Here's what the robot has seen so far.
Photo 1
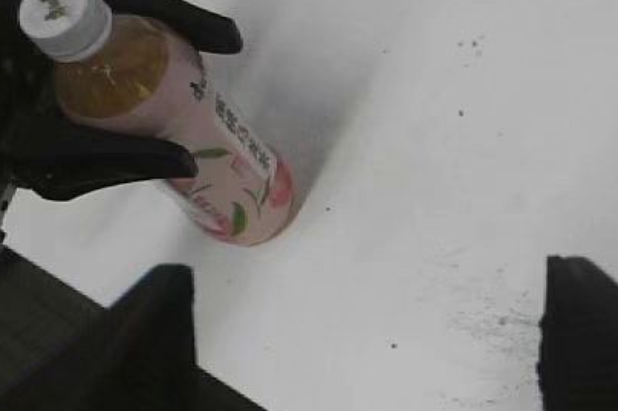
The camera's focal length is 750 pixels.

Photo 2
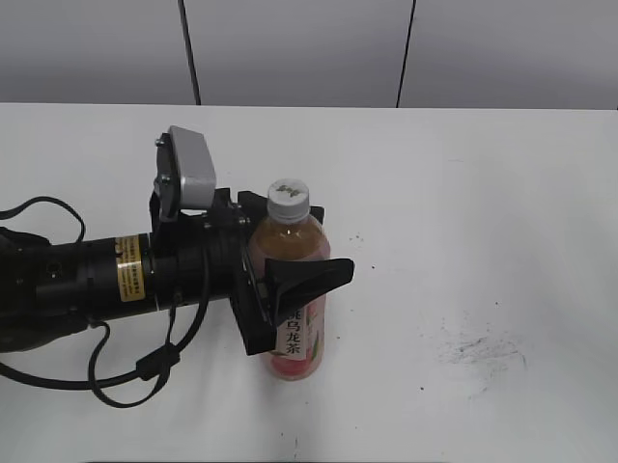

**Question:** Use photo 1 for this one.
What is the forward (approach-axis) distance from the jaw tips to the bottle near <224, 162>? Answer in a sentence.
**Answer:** The bottle near <224, 162> lies ahead of the gripper tips, along the gripper axis, by 242 mm.

